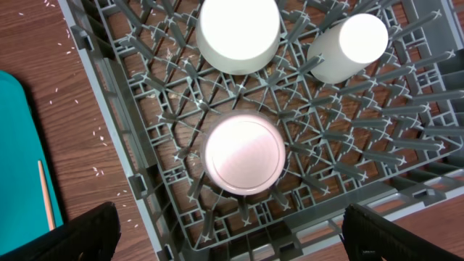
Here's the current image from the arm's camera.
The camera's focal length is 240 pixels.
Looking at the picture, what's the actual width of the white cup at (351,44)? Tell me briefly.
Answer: Approximately 5.8cm.
